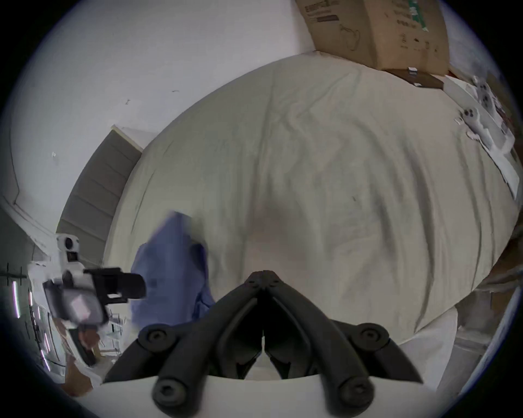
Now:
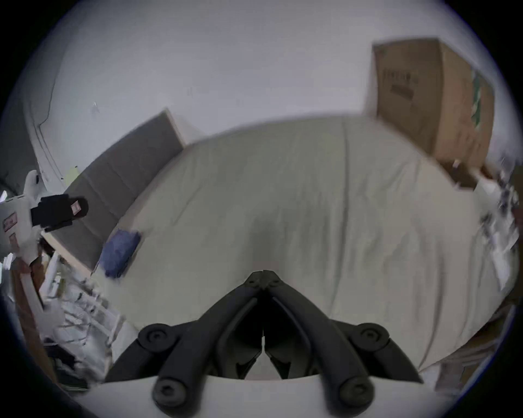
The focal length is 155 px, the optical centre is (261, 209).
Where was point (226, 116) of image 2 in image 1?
[167, 108]
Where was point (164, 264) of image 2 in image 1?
[133, 258]
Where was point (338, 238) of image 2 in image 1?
[253, 173]
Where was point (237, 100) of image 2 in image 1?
[171, 89]
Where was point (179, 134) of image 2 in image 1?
[133, 142]
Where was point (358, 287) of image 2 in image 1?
[281, 220]
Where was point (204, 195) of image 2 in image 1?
[153, 186]
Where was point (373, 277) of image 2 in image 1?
[300, 203]
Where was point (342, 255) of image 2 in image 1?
[258, 189]
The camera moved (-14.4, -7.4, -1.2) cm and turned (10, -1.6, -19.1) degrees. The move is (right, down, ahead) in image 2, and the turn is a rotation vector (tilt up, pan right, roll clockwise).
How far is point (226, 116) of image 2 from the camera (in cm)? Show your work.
Match in image 1: (167, 108)
Lens distortion: too large to triangulate
Depth by eye ≈ 96.9 cm
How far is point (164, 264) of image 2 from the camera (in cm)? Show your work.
Match in image 1: (133, 258)
Lens distortion: too large to triangulate
Depth by eye ≈ 34.0 cm
